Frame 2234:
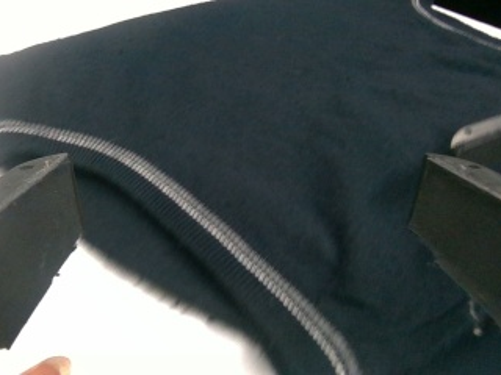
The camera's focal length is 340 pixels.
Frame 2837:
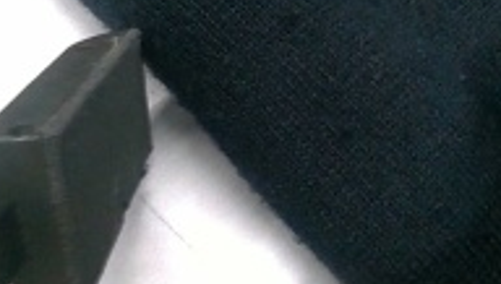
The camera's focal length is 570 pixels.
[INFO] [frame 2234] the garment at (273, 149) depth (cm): 21.7
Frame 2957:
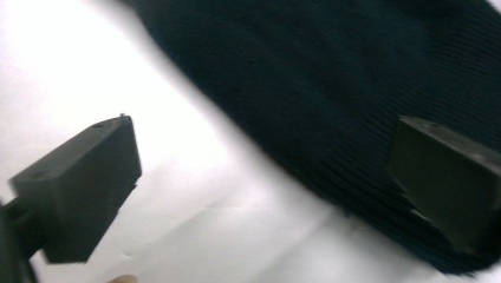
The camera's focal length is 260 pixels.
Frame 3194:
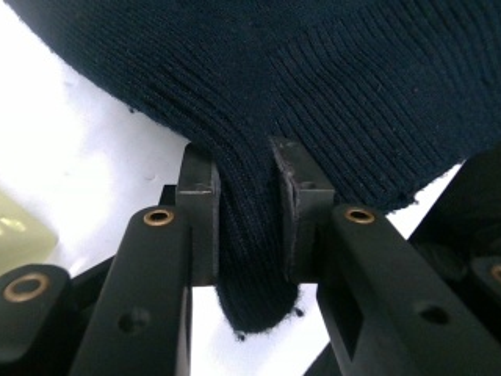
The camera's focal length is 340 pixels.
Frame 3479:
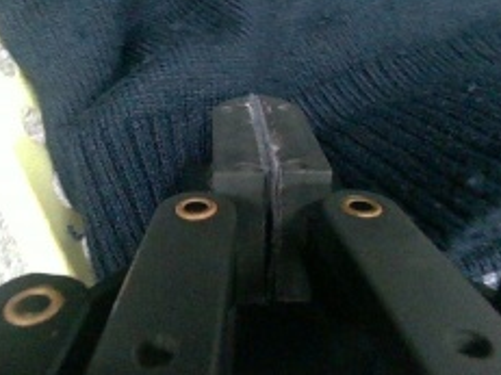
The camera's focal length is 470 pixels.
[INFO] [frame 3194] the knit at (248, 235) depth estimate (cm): 9.7
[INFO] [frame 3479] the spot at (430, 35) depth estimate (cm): 14.5
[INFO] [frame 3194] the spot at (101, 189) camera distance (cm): 14.8
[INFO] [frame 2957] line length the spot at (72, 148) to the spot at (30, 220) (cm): 2.0
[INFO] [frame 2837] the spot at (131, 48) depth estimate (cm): 9.8
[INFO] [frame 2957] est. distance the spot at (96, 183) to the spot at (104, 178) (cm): 0.3
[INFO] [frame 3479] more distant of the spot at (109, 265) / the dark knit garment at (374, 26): dark knit garment at (374, 26)
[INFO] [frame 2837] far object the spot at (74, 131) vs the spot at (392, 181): spot at (392, 181)
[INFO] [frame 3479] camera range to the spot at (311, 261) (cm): 9.0
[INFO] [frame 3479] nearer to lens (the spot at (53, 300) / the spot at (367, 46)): spot at (53, 300)
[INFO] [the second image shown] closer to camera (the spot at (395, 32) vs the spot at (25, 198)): spot at (25, 198)
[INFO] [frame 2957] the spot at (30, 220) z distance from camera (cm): 5.2
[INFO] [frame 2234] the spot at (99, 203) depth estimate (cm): 16.1
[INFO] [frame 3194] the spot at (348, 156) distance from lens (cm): 11.8
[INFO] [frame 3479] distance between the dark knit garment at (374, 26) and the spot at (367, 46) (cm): 0.7
